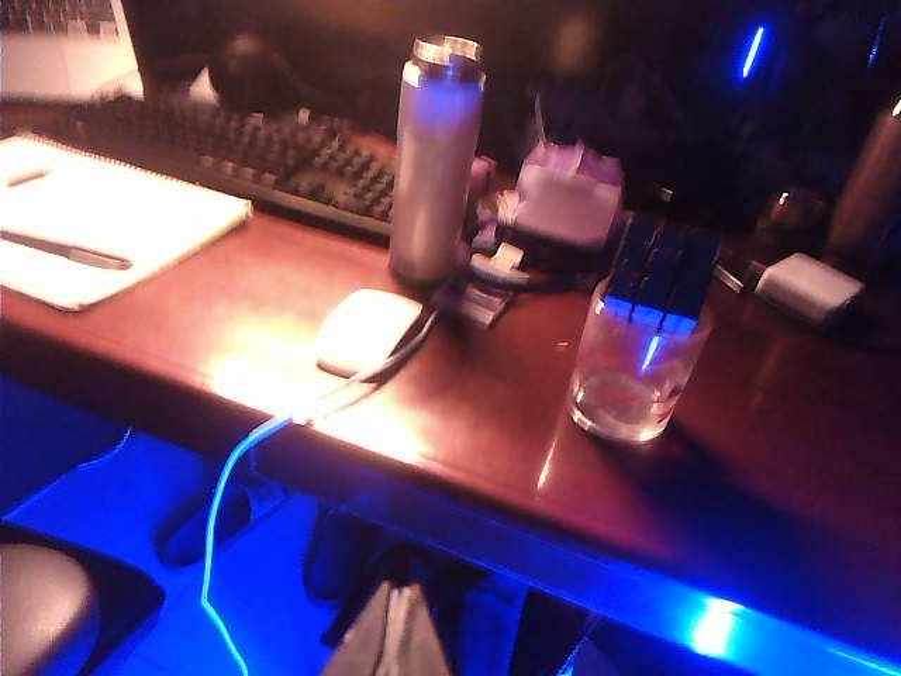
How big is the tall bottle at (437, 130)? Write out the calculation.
Real size ≈ 20.7 cm
Opposite edges: (421, 284), (447, 37)
Apparent size = √((447 - 421)² + (284 - 37)²) = 248 px
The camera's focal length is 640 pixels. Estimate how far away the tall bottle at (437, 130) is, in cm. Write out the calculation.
Distance from the camera = focal length × real size / apparent size = 640 × 20.7 / 248 = 53.4 cm
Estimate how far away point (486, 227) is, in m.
0.685
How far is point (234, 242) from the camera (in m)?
0.604
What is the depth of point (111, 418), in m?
0.467
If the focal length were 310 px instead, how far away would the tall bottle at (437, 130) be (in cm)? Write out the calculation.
Distance from the camera = focal length × real size / apparent size = 310 × 20.7 / 248 = 25.9 cm
